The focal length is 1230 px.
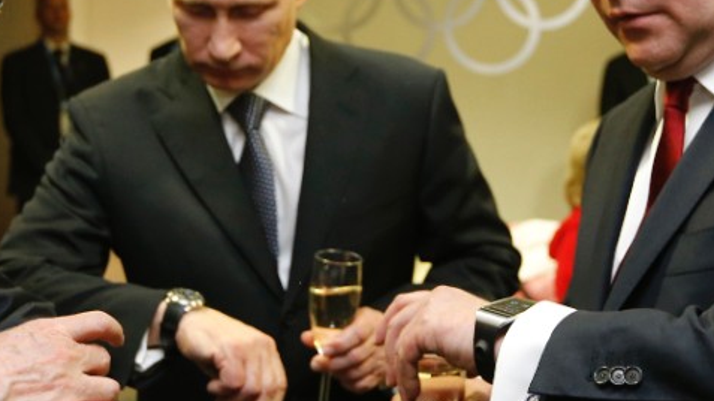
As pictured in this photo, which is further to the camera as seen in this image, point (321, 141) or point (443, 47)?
point (443, 47)

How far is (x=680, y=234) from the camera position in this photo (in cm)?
165

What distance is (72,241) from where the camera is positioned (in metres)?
2.49

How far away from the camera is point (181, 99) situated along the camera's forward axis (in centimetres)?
251

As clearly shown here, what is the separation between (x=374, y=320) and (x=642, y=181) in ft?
1.78

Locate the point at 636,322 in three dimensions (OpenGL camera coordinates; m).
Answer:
(0.31, -0.13, -1.40)

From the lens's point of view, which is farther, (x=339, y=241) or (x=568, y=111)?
(x=568, y=111)

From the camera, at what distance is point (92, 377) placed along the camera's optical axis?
144 centimetres

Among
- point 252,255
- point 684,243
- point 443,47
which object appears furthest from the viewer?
point 443,47

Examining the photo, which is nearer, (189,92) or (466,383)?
(466,383)

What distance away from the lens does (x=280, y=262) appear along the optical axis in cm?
245

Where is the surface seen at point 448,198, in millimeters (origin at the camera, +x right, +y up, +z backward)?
(186, 5, -2570)

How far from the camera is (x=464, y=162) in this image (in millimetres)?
2615

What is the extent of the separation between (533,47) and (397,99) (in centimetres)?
631

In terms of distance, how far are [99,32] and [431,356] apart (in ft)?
26.9

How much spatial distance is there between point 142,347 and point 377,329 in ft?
1.86

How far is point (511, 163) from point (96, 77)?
3157 mm

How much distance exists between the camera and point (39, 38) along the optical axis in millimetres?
9240

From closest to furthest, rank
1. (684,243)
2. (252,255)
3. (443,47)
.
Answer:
(684,243) < (252,255) < (443,47)

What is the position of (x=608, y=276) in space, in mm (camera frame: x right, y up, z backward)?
(374, -113, -1891)

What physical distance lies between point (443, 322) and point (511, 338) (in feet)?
0.38

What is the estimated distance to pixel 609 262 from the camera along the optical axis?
190cm

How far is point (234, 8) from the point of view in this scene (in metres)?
2.39
